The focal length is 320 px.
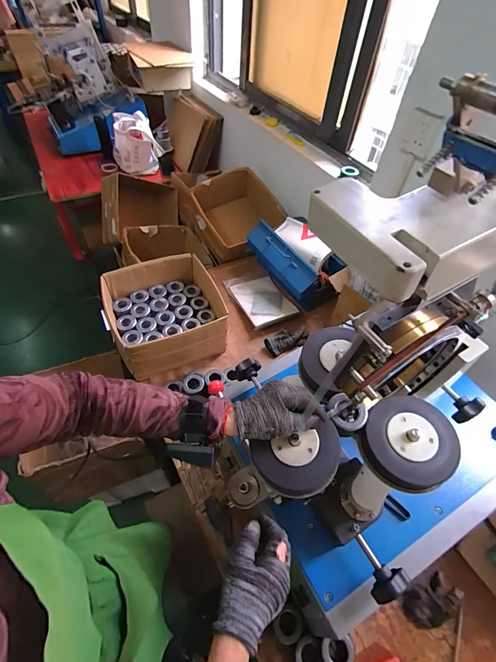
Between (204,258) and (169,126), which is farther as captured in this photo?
(169,126)

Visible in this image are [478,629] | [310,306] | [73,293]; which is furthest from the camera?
[73,293]

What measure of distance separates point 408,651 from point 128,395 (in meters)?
0.763

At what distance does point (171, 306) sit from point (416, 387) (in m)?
0.767

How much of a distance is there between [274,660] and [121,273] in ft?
3.370

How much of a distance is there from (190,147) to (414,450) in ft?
5.835

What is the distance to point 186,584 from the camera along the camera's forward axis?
120.7 cm

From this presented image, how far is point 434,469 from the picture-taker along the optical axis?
451mm

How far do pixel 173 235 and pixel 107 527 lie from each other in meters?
1.199

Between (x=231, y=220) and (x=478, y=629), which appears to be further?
(x=231, y=220)

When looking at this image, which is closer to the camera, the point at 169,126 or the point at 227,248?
the point at 227,248

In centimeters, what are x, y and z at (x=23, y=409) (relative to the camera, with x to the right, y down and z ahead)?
(-22.4, 7.9, 32.1)

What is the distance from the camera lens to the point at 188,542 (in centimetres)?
128.6

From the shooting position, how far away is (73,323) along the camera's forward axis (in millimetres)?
2031

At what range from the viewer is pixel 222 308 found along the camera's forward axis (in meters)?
1.078

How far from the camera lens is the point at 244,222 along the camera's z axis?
1463mm

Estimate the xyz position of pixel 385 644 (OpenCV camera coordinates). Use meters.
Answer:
(0.275, 0.628, 0.643)

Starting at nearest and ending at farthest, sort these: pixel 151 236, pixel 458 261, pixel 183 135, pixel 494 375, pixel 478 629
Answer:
pixel 458 261 < pixel 478 629 < pixel 494 375 < pixel 151 236 < pixel 183 135

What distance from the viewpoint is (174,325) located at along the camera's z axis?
1.023 m

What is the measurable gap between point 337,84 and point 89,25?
4.499 feet

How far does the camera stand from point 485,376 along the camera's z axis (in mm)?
845

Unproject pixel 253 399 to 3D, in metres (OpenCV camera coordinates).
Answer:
(0.007, 0.094, 0.441)

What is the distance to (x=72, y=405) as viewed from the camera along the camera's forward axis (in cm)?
38.1
